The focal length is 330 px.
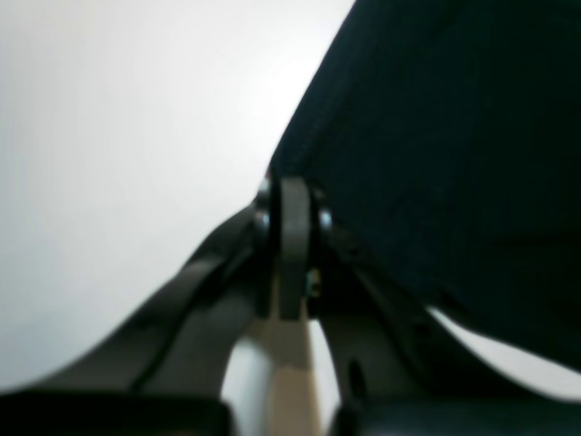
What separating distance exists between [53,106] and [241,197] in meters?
0.080

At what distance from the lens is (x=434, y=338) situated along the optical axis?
6.1 cm

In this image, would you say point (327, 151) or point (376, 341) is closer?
point (376, 341)

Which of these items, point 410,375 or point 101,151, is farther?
point 101,151

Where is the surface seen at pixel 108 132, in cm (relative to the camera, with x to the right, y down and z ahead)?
(-6.8, -3.2, 12.2)

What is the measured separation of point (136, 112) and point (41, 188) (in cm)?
4.4

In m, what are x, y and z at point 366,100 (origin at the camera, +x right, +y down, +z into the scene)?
(0.030, -0.047, 0.133)

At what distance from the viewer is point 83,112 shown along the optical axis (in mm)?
123

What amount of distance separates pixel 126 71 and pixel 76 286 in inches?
3.25

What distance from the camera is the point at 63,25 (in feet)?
0.421

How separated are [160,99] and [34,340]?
9.6 cm

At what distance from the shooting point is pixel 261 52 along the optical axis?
13.0cm

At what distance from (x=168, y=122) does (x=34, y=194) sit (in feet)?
0.179

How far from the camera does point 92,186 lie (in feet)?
0.387

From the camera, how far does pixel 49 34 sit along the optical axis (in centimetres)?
12.7

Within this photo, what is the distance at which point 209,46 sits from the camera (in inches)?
5.11

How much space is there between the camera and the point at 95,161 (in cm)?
12.0

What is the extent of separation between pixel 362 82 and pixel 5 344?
0.161 meters

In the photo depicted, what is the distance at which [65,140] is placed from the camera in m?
0.120

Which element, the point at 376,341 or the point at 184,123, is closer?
the point at 376,341

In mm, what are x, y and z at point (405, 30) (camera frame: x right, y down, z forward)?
(48, -78, 138)
